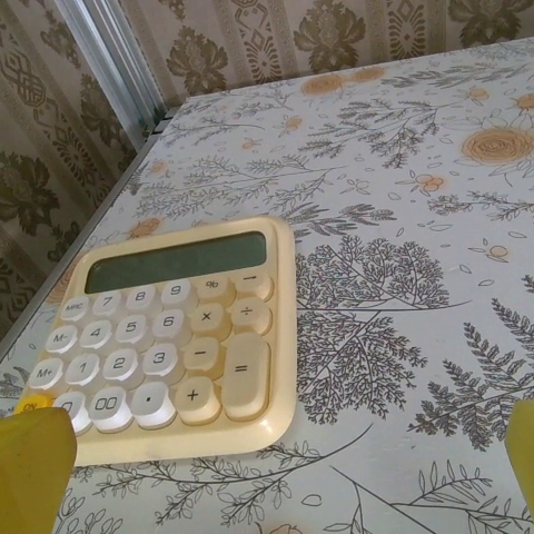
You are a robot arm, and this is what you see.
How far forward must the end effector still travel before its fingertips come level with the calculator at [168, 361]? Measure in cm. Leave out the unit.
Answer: 7.5
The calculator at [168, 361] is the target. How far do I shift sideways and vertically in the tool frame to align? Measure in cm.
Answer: left by 4.9, down by 4.1
